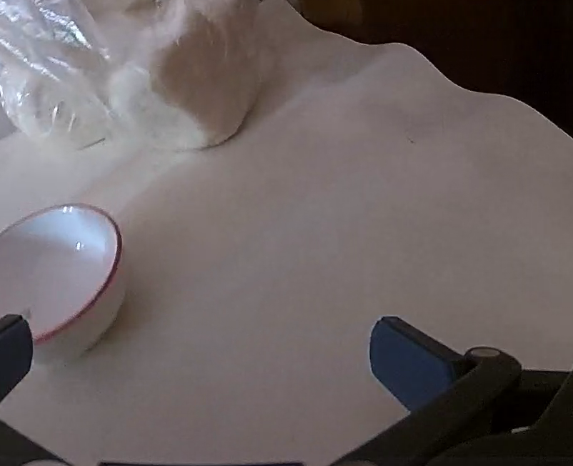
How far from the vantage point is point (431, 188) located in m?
0.26

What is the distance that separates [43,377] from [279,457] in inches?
4.61

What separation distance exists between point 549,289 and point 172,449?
0.16 meters

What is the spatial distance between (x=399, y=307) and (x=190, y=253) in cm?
10.8

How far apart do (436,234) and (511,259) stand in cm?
3.7

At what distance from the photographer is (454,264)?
221 mm

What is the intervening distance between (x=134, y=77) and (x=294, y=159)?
0.331ft

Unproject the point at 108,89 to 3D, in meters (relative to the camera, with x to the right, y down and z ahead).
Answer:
(-0.106, -0.086, 0.297)

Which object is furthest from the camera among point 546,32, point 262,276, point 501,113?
point 546,32

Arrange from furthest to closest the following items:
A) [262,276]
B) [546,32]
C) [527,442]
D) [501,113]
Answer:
[546,32] > [501,113] > [262,276] > [527,442]

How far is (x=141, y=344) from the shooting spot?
22.4 cm

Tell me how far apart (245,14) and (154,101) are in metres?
0.09

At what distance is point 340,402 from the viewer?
0.613ft

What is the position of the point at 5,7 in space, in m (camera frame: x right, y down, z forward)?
(-0.163, -0.133, 0.261)

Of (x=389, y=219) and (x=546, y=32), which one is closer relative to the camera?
(x=389, y=219)

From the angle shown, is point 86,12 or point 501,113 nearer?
point 86,12

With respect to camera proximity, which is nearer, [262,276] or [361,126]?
[262,276]

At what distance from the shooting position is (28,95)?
32.2 centimetres

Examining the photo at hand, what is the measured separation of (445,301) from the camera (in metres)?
0.21

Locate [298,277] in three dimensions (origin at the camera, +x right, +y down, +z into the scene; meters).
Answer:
(0.005, 0.020, 0.234)

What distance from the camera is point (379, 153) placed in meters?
0.28

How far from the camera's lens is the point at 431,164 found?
0.27 m

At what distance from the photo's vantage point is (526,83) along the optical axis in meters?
0.54
